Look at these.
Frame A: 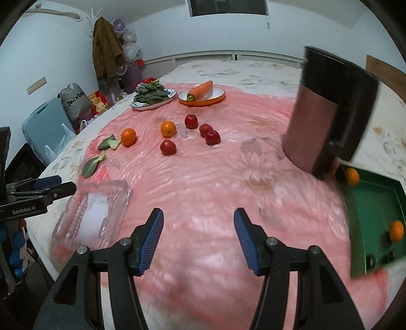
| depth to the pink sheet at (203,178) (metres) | 0.261 |
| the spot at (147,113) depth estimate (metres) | 0.472 |
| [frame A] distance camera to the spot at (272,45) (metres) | 1.238 |
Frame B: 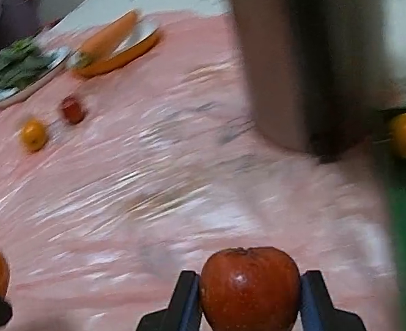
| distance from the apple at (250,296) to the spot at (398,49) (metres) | 0.392 |
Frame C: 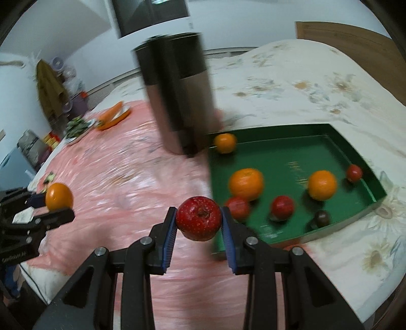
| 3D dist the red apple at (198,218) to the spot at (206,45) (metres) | 2.060 |
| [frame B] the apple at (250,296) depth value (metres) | 0.101 |
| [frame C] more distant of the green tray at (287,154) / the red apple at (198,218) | green tray |
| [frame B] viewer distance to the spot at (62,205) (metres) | 0.334 |
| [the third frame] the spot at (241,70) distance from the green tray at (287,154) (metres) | 0.710 |
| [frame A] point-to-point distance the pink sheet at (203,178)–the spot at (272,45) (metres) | 1.961 |
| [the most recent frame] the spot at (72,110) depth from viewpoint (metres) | 1.550 |
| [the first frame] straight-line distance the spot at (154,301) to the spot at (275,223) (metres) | 0.184 |
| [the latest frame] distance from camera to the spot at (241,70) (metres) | 0.720 |
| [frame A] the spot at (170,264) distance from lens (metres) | 0.160 |
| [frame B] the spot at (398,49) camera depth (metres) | 0.381 |
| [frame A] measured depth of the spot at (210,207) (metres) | 0.217 |
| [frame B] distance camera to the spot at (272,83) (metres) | 0.297 |
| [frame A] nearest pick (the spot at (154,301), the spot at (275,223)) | spot at (154,301) |
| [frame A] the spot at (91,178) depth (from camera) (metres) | 0.305 |
